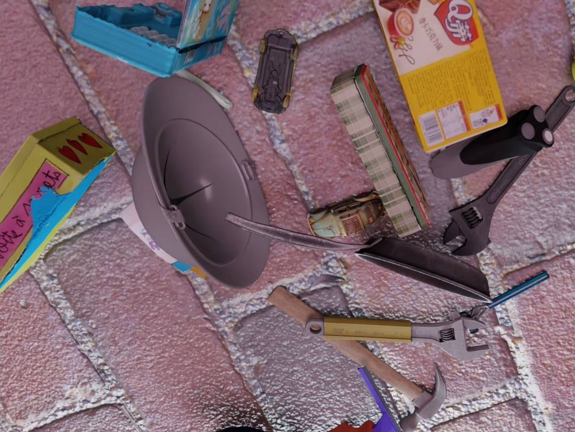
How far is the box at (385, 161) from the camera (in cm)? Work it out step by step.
Edges: (345, 72), (418, 230)
Physical span ≈ 21.6 cm
Apparent span = √((418 − 345)² + (230 − 72)²) = 174 px
Focal length ≈ 550 px
Distance = focal length × physical span ÷ apparent span = 550 × 21.6 ÷ 174 = 68.3 cm
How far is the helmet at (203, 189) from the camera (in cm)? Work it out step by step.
Edges: (160, 77), (230, 287)
Physical span ≈ 27.8 cm
Apparent span = √((230 − 160)² + (287 − 77)²) = 221 px
Distance = focal length × physical span ÷ apparent span = 550 × 27.8 ÷ 221 = 69.2 cm
